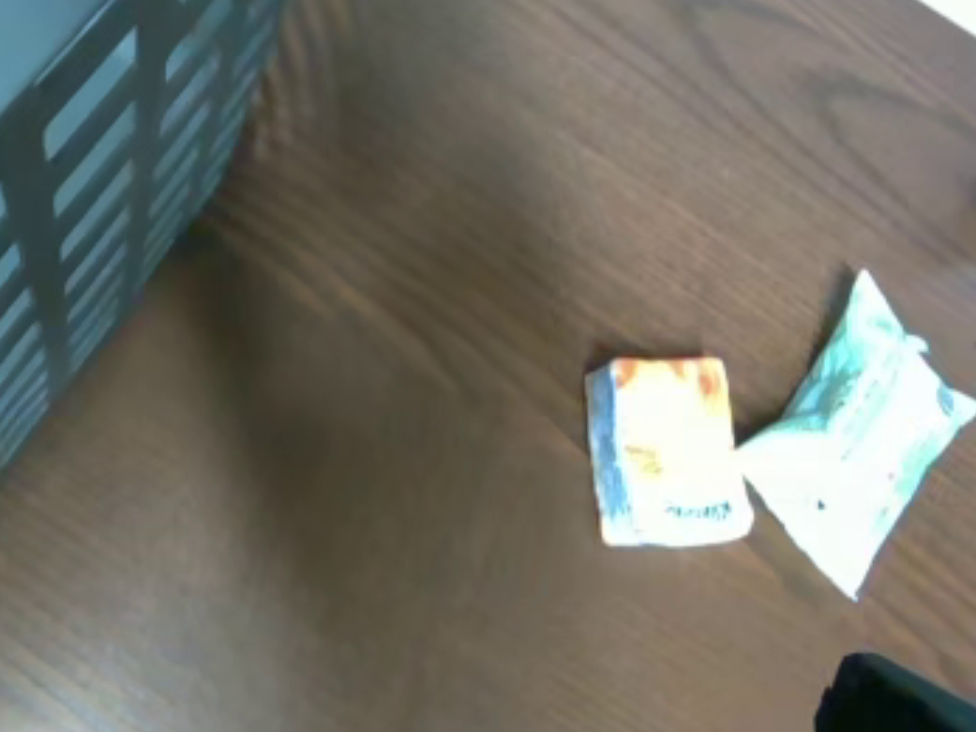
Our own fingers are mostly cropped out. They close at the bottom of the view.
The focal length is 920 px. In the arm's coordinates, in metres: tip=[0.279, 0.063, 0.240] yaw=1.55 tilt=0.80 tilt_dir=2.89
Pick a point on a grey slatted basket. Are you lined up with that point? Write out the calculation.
Grey slatted basket: at (21, 237)
Going straight down, the gripper lands at: (205, 690)
Gap right in the picture ~ -0.052 m
Gap up in the picture ~ 0.080 m
Picture right, in the arm's axes = (cos(yaw), sin(yaw)) = (cos(1.55), sin(1.55)) = (0.021, 1.000)
Picture up, in the arm's axes = (-sin(yaw), cos(yaw)) = (-1.000, 0.021)
Move = gap right * picture right + gap up * picture up = -0.052 * (0.021, 1.000) + 0.080 * (-1.000, 0.021) = (-0.081, -0.050) m
Goal = tip + move = (0.279, 0.063) + (-0.081, -0.050) = (0.198, 0.013) m
Length of the move = sqrt((-0.081)**2 + (-0.050)**2) = 0.095 m
Lined up (within 0.02 m)? 0.095 >= 0.02, so no
